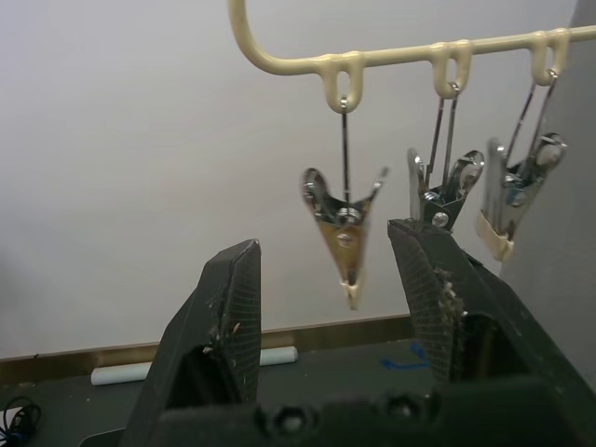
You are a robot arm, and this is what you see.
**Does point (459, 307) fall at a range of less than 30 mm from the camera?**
no

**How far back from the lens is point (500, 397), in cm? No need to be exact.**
5

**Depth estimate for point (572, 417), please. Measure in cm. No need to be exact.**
5

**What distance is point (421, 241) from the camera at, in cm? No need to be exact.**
8

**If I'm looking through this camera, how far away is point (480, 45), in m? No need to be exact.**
0.12

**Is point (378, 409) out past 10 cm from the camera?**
no

